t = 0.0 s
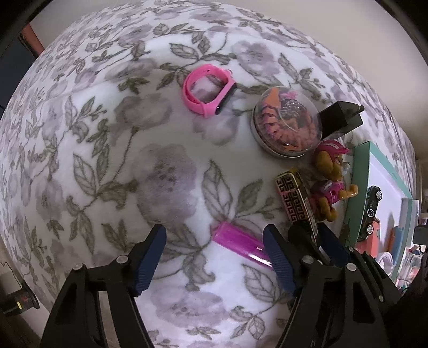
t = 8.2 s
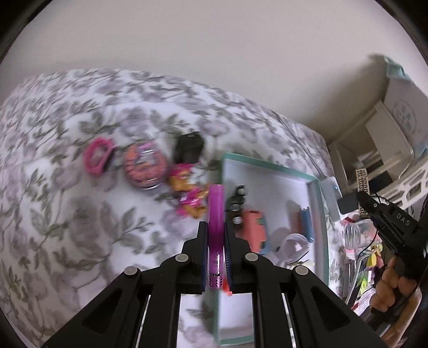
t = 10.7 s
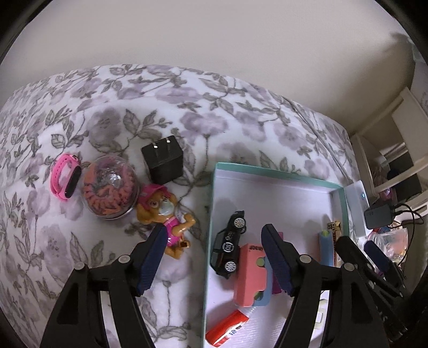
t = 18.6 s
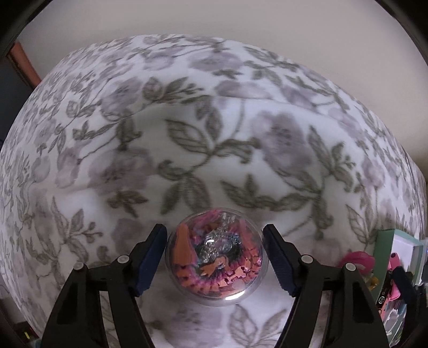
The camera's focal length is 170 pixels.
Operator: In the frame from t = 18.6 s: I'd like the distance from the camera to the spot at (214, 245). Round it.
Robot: About 9 centimeters.
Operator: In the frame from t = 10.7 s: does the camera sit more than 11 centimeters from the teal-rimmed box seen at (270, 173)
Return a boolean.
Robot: True
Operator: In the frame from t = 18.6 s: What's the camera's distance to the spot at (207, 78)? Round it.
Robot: Roughly 17 centimeters.
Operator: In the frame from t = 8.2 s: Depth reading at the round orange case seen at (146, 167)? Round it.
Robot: 21 centimeters from the camera.
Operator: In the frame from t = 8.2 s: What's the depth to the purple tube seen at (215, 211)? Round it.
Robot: Roughly 12 centimeters from the viewpoint.
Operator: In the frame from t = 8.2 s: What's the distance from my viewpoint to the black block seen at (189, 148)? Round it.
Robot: 22 centimeters.
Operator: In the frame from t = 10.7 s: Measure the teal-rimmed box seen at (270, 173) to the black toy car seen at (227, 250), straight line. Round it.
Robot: I get 11 centimeters.
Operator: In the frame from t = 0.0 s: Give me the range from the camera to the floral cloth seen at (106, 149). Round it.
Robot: Somewhere near 14 centimeters.
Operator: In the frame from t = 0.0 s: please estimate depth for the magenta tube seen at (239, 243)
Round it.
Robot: Roughly 13 centimeters from the viewpoint.
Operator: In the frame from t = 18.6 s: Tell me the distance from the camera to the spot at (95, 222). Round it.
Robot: Approximately 12 centimeters.
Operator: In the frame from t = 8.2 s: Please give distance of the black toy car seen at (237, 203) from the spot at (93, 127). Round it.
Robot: My estimate is 29 centimeters.
